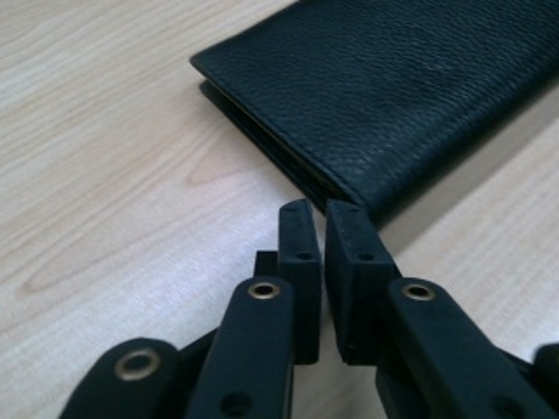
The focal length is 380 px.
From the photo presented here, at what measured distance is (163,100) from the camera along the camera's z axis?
0.503ft

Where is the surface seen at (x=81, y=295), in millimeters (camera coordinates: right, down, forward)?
(-59, 26, 114)

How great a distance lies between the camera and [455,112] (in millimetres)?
122

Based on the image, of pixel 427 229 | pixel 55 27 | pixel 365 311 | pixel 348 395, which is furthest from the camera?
pixel 55 27

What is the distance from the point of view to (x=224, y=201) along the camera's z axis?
127 mm

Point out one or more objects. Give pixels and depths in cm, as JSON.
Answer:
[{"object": "black leather wallet", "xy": [427, 82], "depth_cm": 12.9}]

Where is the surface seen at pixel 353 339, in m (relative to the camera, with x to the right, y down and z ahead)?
(0.015, 0.026, 0.076)

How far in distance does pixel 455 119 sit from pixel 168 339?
0.110 metres

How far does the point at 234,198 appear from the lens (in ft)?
0.418

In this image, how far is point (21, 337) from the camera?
4.26 inches

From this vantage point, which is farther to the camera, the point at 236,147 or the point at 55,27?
the point at 55,27

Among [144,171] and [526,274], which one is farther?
[144,171]

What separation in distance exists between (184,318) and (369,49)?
113 mm

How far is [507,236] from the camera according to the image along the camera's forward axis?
0.374 feet

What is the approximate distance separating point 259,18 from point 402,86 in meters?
0.085

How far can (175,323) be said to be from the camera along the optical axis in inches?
4.23

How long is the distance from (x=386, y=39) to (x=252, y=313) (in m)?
0.122

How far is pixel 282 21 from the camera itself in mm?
154
